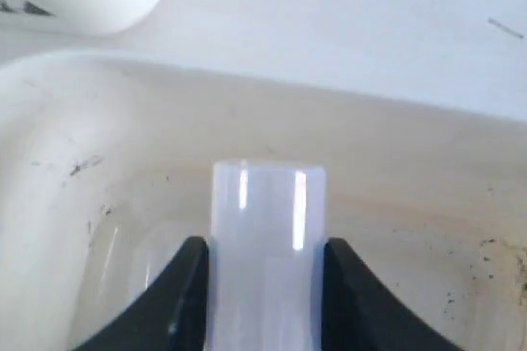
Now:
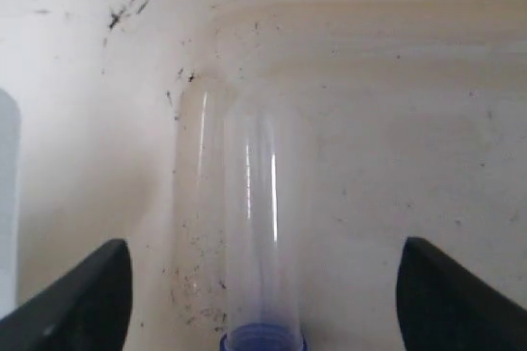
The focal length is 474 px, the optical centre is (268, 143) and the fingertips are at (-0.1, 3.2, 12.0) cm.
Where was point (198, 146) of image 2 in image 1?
[102, 270]
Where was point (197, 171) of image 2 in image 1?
[98, 291]
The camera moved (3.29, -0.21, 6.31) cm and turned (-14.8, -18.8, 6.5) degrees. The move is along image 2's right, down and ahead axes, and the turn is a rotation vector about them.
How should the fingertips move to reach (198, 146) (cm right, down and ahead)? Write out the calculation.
Same point in image 1: (102, 270)
Lens distortion: small
Corrected for the turn = (102, 270) rotated by (14.8, 18.8, -6.5) degrees = (274, 149)
Disparity in x = 274 - 198 = 76 px
Pixels from centre = 274 - 268 = 6 px
Depth = (focal length × move right - pixels from centre × move ahead) / disparity = (474 × 3.29 - 6 × 6.31) / 76 = (1559.46 - 37.86) / 76 = 1521.6 / 76 = 20.0 cm
Right of the camera = (x - centre x) × depth / focal length = (198 - 268) × 20.0 / 474 = -3.0 cm
Down from the camera = (y - centre y) × depth / focal length = (146 - 143) × 20.0 / 474 = 0.1 cm
From the fingertips = (right, down, depth) - fingertips = (-3.0, 0.1, 20.0) - (-0.1, 3.2, 12.0) = (-2.9, -3.1, 8.0) cm
If I closed now, would that point be between the fingertips? no
